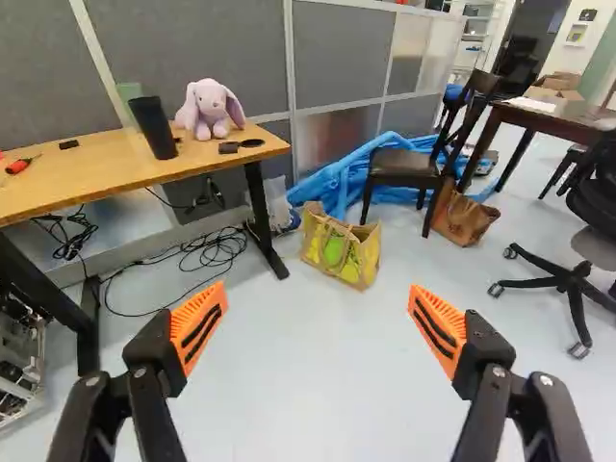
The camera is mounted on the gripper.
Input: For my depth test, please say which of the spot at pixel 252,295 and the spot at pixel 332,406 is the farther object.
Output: the spot at pixel 252,295
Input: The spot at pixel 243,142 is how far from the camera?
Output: 86.3 centimeters
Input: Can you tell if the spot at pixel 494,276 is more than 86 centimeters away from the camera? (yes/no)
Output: yes
